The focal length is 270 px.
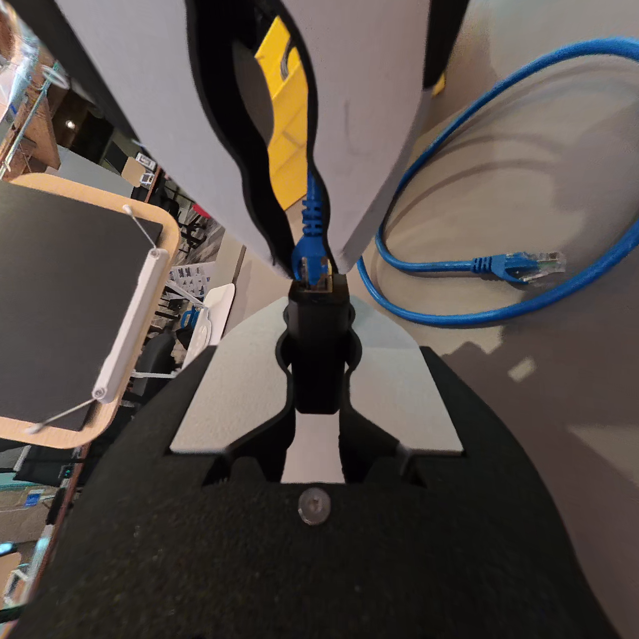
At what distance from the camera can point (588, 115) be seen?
0.141 meters

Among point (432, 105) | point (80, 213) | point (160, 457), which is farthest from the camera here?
point (80, 213)

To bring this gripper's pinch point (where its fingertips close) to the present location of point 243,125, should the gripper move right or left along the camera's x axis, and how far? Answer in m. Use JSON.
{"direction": "left", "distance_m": 0.018}

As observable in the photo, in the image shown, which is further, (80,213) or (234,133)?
(80,213)

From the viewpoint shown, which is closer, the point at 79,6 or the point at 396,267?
the point at 79,6

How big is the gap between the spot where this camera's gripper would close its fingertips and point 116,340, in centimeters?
32.5

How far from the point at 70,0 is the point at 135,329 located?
37.2 centimetres

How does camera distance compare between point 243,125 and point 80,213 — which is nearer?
point 243,125

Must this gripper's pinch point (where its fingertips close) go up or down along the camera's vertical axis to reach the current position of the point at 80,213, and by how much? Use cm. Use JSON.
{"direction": "up", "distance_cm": 13.7}

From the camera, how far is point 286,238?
9.1 centimetres

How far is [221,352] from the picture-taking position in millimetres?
90

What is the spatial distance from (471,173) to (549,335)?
4.79 inches

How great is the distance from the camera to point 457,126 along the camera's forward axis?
0.197m

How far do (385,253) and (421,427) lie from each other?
16.5 cm

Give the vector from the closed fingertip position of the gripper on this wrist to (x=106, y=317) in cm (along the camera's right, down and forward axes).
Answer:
(-27.8, 0.7, 20.7)

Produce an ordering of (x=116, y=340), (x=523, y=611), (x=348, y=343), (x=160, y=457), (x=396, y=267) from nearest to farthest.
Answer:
(x=523, y=611), (x=160, y=457), (x=348, y=343), (x=396, y=267), (x=116, y=340)

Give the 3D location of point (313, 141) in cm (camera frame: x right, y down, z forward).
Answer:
(-0.1, -4.0, 6.1)

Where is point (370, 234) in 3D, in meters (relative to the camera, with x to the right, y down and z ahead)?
(0.016, -0.026, 0.082)

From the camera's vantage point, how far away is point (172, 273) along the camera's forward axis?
2.188 meters

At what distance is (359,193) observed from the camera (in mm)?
67

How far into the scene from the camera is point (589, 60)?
14.9 centimetres

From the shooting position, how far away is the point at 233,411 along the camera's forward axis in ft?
0.232

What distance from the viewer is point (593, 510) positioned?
10.1 centimetres

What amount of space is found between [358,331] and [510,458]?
0.056m

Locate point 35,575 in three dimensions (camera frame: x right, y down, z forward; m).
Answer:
(-1.660, 1.493, 1.565)

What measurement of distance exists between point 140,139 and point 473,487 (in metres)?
0.107

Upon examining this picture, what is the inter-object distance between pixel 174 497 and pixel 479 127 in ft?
0.858
